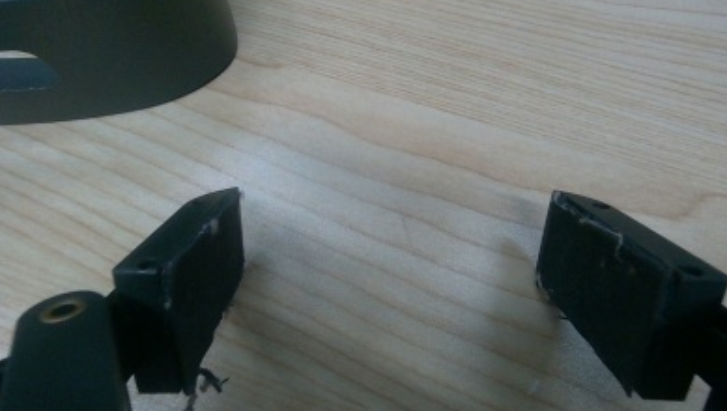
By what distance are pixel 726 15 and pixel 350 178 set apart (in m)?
0.153

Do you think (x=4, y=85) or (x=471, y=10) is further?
(x=471, y=10)

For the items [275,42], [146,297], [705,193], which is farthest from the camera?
[275,42]

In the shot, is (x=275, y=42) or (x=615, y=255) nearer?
(x=615, y=255)

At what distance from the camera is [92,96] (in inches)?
4.60

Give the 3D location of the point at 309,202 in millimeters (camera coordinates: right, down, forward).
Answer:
(-15, -1, 112)

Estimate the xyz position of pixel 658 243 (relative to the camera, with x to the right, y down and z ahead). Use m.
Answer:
(0.048, 0.006, 0.067)

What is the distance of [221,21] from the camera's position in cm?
12.5

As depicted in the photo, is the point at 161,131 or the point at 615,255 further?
the point at 161,131

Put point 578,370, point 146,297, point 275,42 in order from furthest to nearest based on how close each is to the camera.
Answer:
point 275,42
point 578,370
point 146,297

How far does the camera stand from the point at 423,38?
14.3 cm

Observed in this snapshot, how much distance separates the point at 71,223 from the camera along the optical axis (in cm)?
10.7

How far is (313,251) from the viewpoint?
0.347ft

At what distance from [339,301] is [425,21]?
0.106 meters

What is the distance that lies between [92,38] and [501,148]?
116 mm

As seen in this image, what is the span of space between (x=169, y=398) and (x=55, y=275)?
48 mm

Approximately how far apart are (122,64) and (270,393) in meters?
0.096

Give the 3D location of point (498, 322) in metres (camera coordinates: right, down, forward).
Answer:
(0.032, 0.028, 0.098)

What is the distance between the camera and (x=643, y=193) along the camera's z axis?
11.5 centimetres

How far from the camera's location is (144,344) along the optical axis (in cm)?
6.2

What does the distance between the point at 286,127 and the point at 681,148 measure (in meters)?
0.118

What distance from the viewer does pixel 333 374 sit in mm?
92

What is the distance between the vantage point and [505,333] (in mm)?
97
